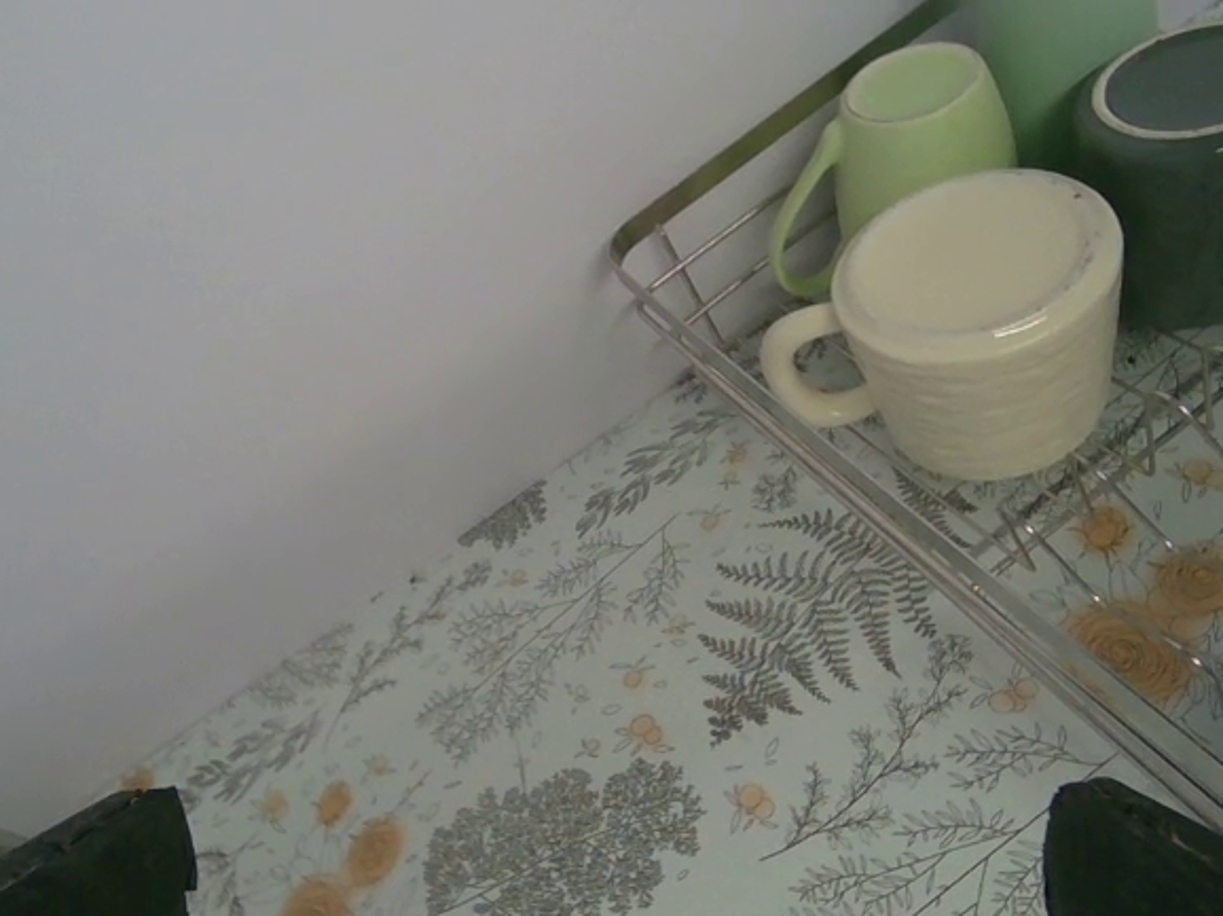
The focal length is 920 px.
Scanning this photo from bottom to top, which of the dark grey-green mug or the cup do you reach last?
the dark grey-green mug
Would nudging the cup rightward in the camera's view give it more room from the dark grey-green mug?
no
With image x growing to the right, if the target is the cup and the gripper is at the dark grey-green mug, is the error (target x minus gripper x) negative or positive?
negative
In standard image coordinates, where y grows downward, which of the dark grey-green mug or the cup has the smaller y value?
the dark grey-green mug
